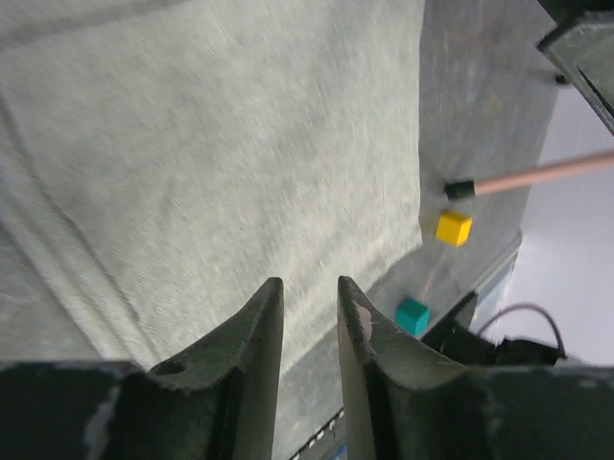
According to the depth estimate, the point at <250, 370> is 7.2 centimetres from the camera.
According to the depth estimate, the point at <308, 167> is 24.3 centimetres from the camera.
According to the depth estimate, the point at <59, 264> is 15.8 centimetres from the camera.
